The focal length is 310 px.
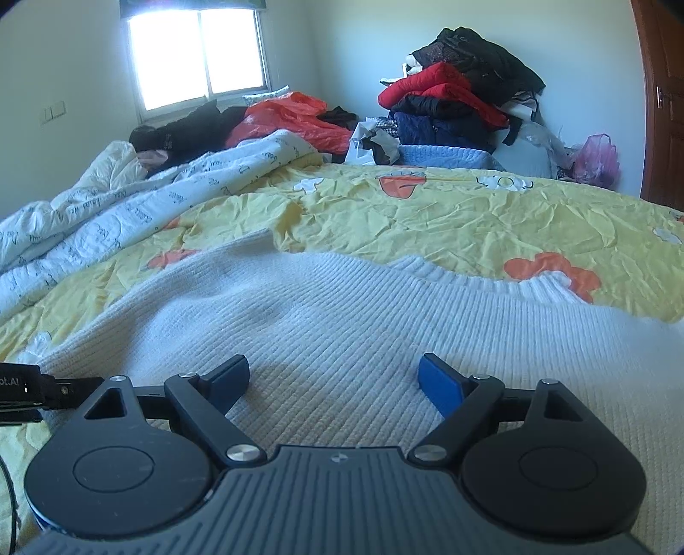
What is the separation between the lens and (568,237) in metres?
0.29

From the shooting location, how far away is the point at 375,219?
1.278ft

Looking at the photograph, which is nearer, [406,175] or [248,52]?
[406,175]

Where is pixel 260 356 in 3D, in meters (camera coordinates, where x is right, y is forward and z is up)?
(-0.042, 0.170, -0.040)

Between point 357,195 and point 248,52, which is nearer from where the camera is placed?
point 357,195

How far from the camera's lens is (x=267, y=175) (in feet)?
2.07

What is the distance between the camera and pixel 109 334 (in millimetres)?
183

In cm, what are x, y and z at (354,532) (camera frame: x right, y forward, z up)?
(0.3, 3.8, -3.8)

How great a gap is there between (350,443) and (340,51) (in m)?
3.00

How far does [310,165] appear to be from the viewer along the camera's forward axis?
735 mm

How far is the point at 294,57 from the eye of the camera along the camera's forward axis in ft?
7.49

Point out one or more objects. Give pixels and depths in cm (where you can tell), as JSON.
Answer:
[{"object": "white ribbed sweater", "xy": [342, 325], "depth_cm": 19.4}, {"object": "white quilt", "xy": [128, 214], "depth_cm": 46.6}, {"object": "pink bag", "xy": [599, 158]}]

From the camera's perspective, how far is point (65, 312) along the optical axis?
0.30m

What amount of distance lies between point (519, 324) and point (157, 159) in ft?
3.40

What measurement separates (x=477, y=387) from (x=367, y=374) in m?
0.07

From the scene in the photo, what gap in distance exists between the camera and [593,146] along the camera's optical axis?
1232mm

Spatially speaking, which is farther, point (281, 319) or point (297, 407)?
point (281, 319)

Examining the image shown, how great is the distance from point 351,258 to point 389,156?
625 mm
